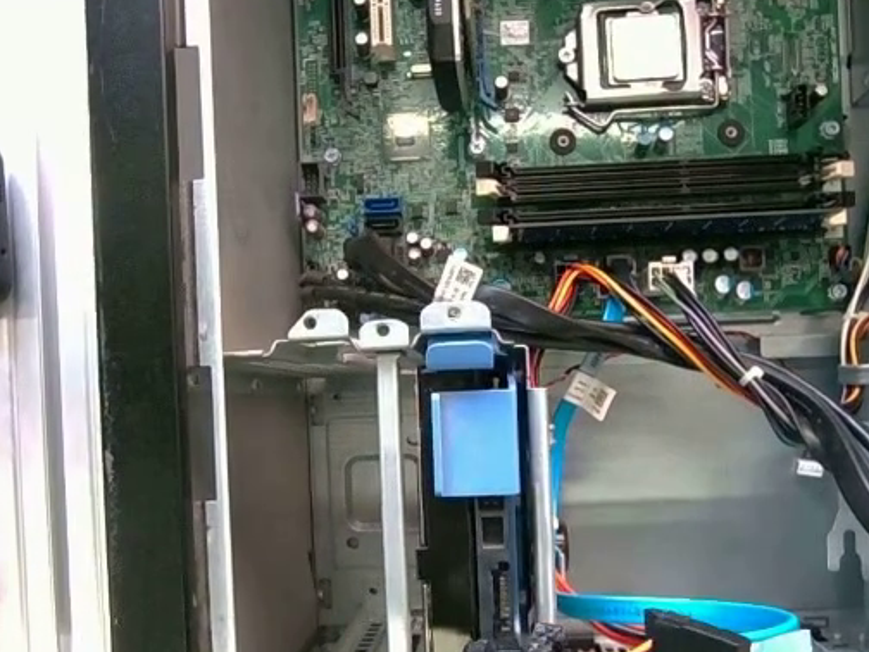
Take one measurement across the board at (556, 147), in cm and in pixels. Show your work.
Actual size ≈ 24.4 cm
Endpoints: (300, 147), (843, 147)
Size in pixels = 843 - 300 = 543 px
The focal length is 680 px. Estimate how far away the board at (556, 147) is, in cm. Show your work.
Depth = focal length · actual size / size in pixels = 680 · 24.4 / 543 = 30.6 cm
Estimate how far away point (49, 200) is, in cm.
33.4
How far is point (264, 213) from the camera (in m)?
0.265
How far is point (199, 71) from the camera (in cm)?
16.1
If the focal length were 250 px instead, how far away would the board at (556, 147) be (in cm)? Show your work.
Depth = focal length · actual size / size in pixels = 250 · 24.4 / 543 = 11.2 cm
